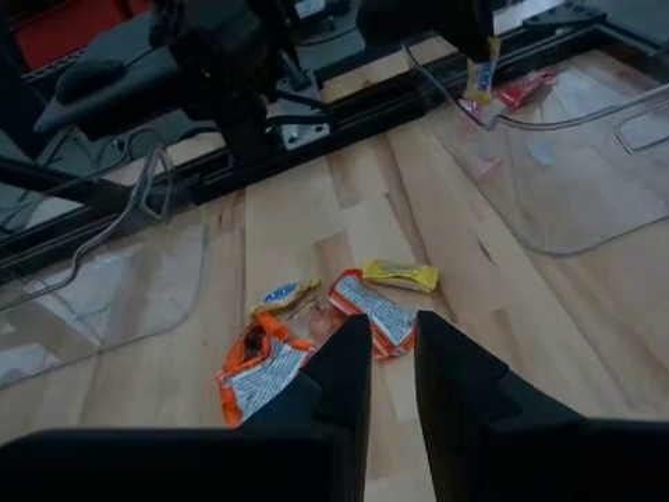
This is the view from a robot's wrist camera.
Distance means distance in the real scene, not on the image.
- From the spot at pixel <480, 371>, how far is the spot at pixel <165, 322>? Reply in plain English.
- The direct distance between the spot at pixel <480, 371> and the spot at pixel <165, 322> works out to 13.8 inches.
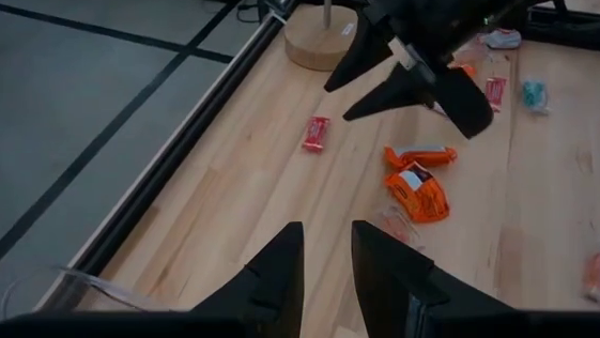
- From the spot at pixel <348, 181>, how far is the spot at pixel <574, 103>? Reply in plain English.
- The direct distance between the spot at pixel <348, 181> and the spot at pixel <574, 103> works out to 13.7 inches.
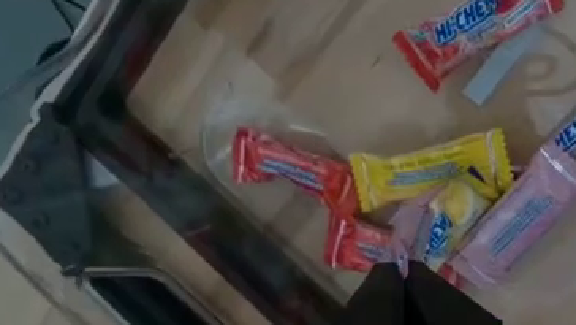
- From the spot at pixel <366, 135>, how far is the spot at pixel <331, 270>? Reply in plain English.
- The direct distance between the spot at pixel <366, 135> and the spot at pixel <331, 270> works out to 2.5 inches.
